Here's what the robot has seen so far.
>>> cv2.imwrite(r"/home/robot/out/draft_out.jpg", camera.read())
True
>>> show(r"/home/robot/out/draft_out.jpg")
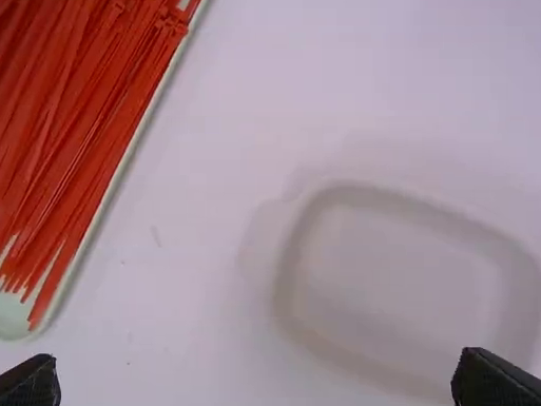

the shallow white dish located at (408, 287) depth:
0.322 meters
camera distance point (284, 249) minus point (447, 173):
-0.045 meters
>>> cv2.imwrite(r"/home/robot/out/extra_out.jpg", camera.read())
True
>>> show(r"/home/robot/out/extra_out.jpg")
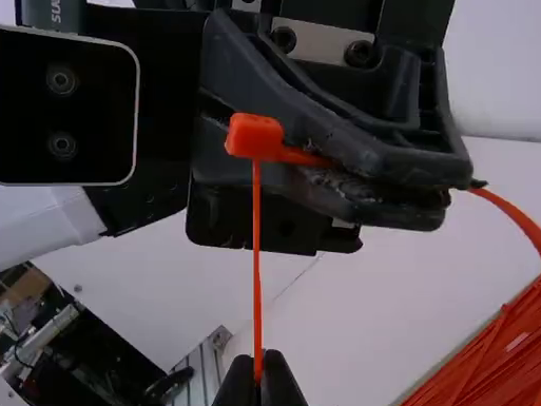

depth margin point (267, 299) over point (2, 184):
0.739 meters
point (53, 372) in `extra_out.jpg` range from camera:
1.876 meters
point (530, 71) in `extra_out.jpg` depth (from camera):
0.609 meters
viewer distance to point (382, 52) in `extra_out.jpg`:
0.111 meters
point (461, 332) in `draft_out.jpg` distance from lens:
0.313 meters
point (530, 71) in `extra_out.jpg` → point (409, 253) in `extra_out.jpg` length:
0.314 meters
